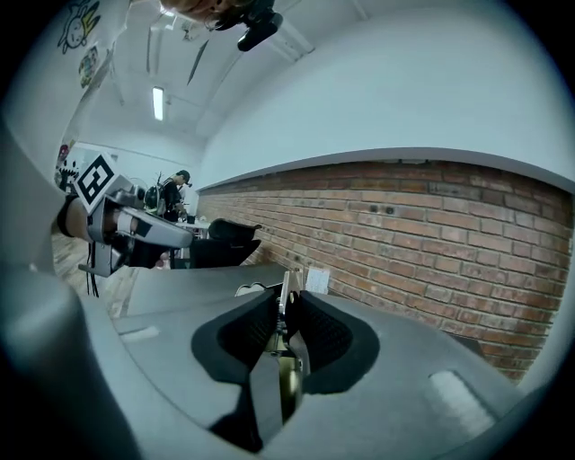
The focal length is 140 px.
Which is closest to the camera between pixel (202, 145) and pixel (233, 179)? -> Pixel (233, 179).
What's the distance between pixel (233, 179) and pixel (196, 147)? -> About 304 cm.
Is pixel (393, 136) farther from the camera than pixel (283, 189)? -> No.
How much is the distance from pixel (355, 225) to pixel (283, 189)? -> About 59 cm.
